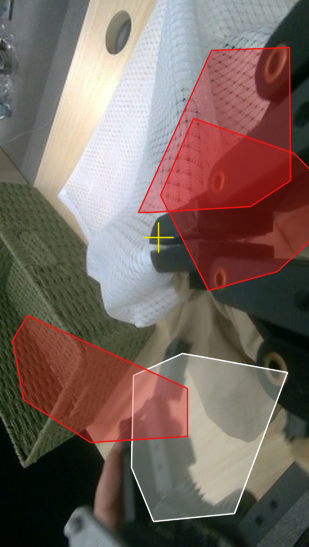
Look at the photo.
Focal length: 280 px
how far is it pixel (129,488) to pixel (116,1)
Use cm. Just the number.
52.8

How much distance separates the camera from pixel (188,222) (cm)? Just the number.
7.8

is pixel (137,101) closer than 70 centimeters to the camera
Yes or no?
Yes.

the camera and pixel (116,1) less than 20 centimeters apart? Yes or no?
No.

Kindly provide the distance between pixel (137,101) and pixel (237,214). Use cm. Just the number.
34.5

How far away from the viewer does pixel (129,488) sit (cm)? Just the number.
15.8

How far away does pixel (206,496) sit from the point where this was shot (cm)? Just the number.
34.5

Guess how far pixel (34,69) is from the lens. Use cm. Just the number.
164.1

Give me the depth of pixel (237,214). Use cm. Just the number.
7.7

